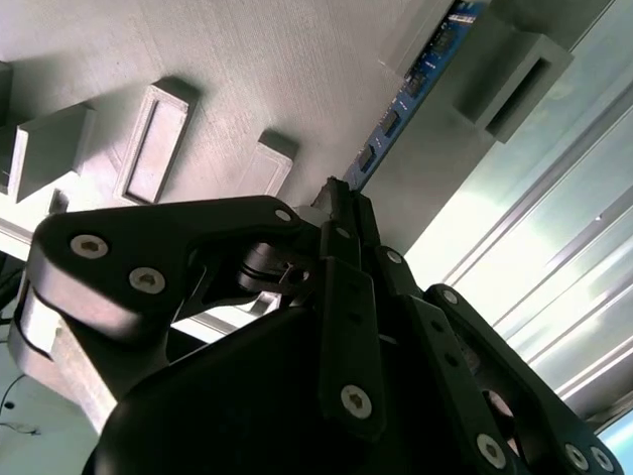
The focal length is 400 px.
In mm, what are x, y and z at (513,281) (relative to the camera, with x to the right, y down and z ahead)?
(107, 24, 215)

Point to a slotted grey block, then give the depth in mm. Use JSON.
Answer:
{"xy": [518, 68], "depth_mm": 135}

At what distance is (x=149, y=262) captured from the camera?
77 millimetres

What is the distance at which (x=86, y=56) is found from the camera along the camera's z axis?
159 millimetres

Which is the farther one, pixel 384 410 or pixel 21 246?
pixel 21 246

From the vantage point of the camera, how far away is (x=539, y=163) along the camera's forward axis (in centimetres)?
18.2

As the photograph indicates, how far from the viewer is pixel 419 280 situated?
0.217 metres

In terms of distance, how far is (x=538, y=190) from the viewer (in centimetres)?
18.8

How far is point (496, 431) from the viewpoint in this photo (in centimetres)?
7.3

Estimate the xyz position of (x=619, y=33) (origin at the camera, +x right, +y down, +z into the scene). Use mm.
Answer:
(118, -79, 154)

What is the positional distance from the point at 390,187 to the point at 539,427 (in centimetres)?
11.7

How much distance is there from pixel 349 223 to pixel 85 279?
0.270 feet

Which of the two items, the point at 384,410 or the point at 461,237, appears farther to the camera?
the point at 461,237

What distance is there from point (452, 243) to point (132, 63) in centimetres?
16.8

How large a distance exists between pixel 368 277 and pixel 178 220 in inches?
1.93

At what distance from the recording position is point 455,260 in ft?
0.688

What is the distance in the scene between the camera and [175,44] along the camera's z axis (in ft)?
0.511

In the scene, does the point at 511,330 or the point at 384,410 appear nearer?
the point at 384,410
